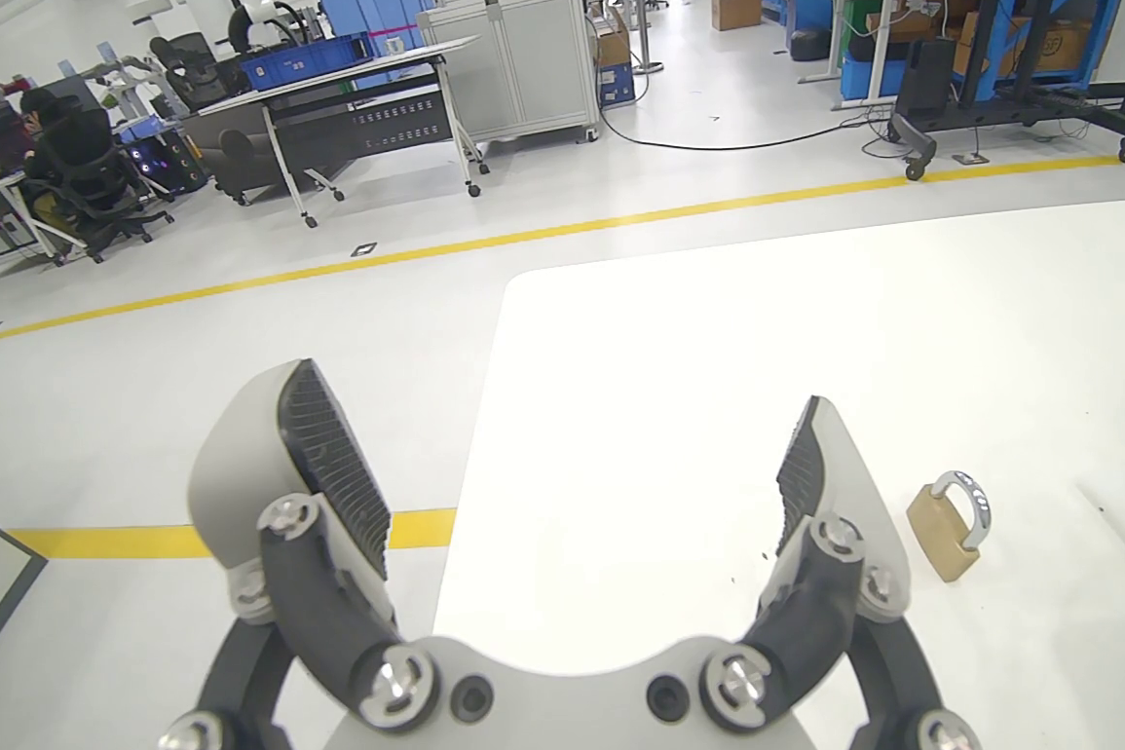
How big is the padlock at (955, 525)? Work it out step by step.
Real size ≈ 4.3 cm
Opposite edges: (930, 484), (977, 559)
Size in pixels = √((977 − 930)² + (559 − 484)²) = 89 px
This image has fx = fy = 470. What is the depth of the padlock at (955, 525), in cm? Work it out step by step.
Depth = focal length × real size ÷ size in pixels = 470 × 4.3 ÷ 89 = 22.7 cm
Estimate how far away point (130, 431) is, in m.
1.768
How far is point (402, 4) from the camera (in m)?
7.059
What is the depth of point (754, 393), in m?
0.371
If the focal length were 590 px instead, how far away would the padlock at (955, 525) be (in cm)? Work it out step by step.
Depth = focal length × real size ÷ size in pixels = 590 × 4.3 ÷ 89 = 28.5 cm
